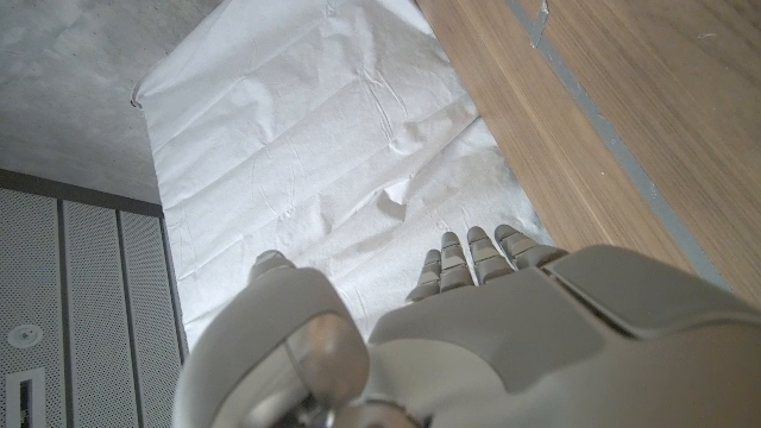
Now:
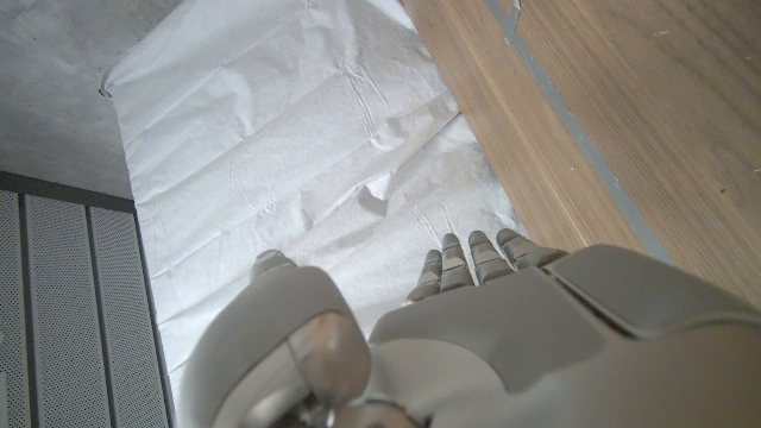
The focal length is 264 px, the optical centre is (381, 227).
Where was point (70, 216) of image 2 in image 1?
[103, 220]
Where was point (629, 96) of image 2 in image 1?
[668, 100]
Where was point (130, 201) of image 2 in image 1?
[157, 206]
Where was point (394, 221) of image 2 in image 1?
[412, 226]
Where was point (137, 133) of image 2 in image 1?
[165, 141]
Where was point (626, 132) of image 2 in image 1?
[664, 136]
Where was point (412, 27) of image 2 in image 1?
[430, 33]
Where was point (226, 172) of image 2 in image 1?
[248, 178]
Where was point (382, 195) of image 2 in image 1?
[400, 199]
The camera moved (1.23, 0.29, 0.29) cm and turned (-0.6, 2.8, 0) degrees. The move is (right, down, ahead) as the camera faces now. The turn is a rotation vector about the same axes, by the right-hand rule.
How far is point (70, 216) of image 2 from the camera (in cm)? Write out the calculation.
Same point in image 1: (103, 220)
Lens distortion: small
Without the rotation = (103, 220) rotated by (0.6, -2.8, 0) degrees = (74, 217)
Disparity in x = 74 - 70 = 4 px, too small to triangulate
Depth ≈ 119.9 cm
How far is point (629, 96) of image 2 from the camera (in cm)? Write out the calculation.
Same point in image 1: (668, 100)
Lens distortion: small, but non-square pixels can throw off triangulation
Depth ≈ 18.4 cm
